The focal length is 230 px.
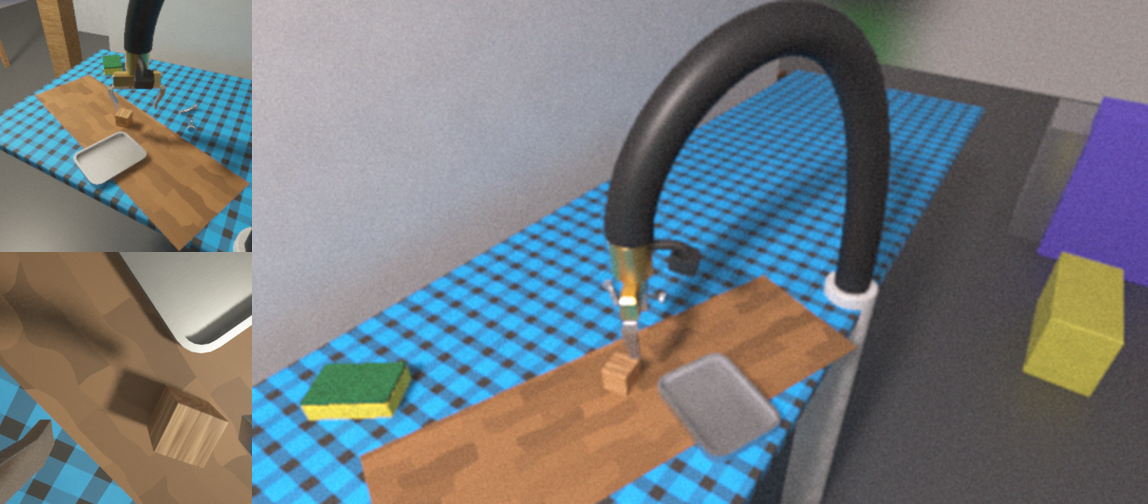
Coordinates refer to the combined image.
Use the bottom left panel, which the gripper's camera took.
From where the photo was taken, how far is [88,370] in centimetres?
17.9

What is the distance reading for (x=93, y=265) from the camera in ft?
0.524

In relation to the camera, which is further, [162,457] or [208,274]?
[162,457]

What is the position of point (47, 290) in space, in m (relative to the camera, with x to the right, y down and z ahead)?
(-0.054, -0.061, 0.163)

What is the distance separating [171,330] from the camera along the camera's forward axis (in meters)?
0.159

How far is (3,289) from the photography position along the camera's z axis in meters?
0.162

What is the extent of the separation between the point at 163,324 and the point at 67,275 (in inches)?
2.94

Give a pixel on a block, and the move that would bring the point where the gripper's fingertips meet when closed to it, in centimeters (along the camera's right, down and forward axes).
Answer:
(185, 427), offset (2.8, 0.6, 3.5)

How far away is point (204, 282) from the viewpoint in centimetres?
16.3

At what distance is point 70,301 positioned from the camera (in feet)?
0.543

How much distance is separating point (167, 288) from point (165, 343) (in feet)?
0.126

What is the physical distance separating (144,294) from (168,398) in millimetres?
75

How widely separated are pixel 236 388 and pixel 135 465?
0.108 m

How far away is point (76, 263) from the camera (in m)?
0.159

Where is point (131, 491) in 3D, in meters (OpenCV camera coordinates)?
(0.005, 0.103, 0.211)

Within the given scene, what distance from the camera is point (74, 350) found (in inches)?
6.89

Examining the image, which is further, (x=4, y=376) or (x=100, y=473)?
(x=100, y=473)
